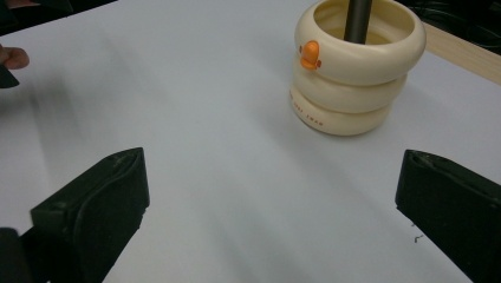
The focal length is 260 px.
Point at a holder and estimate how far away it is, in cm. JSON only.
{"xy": [355, 76], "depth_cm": 19.1}
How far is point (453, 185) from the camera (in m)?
0.069
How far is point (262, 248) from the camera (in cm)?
19.9
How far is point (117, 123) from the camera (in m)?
0.283
